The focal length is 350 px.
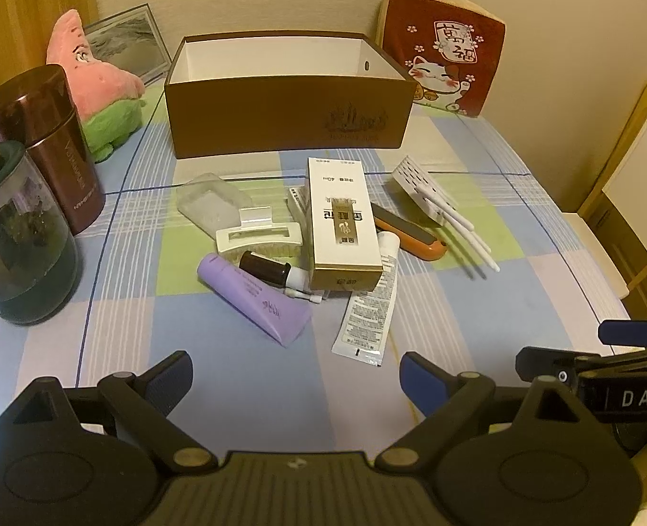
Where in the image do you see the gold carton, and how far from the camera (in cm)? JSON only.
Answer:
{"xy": [342, 227], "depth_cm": 31.3}

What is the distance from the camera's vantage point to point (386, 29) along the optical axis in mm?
540

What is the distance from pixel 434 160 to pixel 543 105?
83.0 centimetres

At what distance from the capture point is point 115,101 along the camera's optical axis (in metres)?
0.39

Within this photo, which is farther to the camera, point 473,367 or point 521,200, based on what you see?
point 521,200

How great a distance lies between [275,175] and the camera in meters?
0.45

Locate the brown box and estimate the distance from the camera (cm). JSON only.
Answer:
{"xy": [287, 105], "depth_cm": 42.9}

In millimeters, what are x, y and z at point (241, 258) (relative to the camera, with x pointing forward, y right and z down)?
(343, -81, -5)

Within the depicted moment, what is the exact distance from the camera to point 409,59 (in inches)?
22.72

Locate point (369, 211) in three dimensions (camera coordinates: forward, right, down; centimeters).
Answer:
(32.9, 4.3, -4.8)

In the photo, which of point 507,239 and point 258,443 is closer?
point 258,443

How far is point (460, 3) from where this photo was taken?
1.625ft

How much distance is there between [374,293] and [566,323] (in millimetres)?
250

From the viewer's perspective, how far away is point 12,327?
0.26m

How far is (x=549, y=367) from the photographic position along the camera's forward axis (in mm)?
147

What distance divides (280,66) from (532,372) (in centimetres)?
64.7

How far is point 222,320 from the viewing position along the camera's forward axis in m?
0.31

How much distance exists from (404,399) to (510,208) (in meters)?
0.35

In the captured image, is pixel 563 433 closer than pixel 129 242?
Yes
